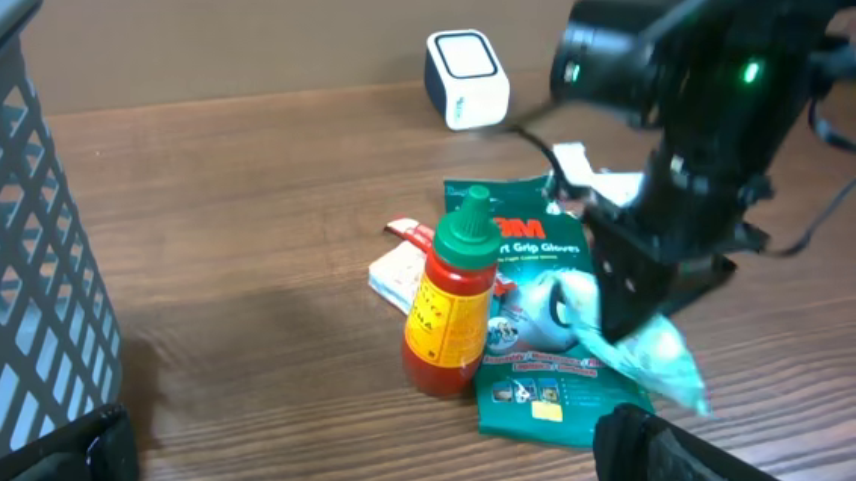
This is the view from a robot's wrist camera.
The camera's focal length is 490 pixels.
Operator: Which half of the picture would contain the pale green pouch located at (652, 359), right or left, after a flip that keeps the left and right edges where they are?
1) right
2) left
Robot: 1
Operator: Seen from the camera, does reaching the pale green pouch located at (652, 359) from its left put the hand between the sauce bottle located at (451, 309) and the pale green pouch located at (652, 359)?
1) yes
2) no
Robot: 1
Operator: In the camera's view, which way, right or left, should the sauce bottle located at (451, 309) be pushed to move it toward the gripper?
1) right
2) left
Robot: 2
